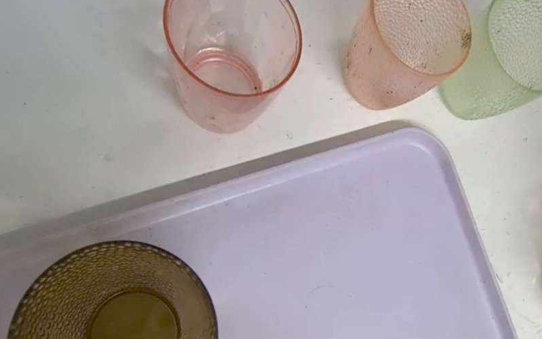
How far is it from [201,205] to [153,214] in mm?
30

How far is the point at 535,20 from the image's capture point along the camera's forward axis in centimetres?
32.5

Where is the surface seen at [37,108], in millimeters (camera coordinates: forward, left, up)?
(311, 137, 31)

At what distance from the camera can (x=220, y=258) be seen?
0.303 metres

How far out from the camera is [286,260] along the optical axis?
0.311 metres

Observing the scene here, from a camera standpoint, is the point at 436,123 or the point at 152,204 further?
the point at 436,123

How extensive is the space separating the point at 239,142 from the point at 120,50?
3.65 inches

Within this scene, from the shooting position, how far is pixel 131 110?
32.2 cm

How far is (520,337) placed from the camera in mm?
334

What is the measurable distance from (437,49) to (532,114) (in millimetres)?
137

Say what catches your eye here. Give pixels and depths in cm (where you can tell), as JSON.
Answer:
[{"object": "tray", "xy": [332, 297], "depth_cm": 31.0}, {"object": "peach glass", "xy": [404, 37]}, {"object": "pink glass", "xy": [233, 44]}]

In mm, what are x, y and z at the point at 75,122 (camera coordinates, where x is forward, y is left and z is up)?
(314, 117, 24)

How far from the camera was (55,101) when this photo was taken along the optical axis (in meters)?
0.314

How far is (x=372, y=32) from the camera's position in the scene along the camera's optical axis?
28.7 centimetres

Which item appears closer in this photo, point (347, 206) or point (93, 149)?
point (93, 149)

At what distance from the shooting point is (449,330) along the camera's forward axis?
0.320 meters

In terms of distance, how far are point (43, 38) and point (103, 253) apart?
0.173 meters

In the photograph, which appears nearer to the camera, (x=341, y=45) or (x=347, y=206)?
(x=347, y=206)
